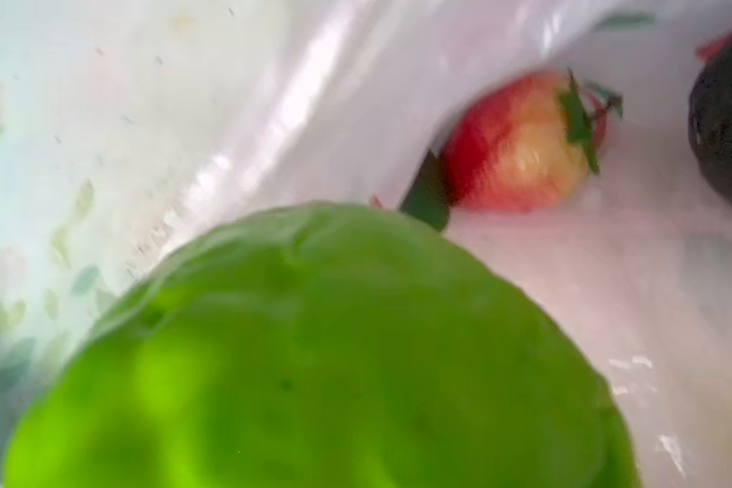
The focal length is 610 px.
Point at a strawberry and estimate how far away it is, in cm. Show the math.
Location: (523, 145)
Edges: (460, 119), (598, 170)
Apparent size = sqrt((598 - 460)^2 + (170 - 119)^2) = 147 px
Real size: about 6.7 cm
Distance = focal length * real size / apparent size = 610 * 6.7 / 147 = 27.8 cm
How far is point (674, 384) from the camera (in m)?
0.26
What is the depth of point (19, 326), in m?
0.44
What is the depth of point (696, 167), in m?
0.27
